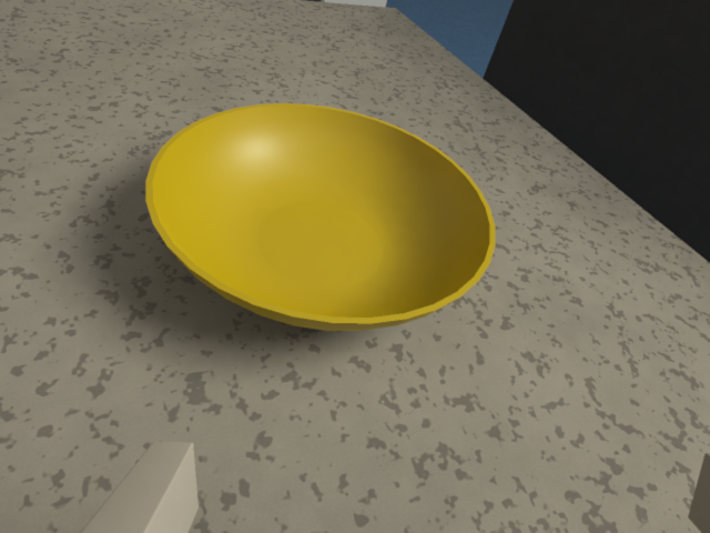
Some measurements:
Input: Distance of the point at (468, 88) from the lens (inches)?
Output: 19.7 in.
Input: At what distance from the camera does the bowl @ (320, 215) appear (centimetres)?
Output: 29.0 cm.
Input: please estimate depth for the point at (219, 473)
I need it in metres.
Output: 0.176 m.
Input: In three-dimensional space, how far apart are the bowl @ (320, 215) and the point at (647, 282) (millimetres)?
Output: 229 mm.
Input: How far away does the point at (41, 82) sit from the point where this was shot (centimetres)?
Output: 34.3 cm.
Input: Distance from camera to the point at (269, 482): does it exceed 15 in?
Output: No.
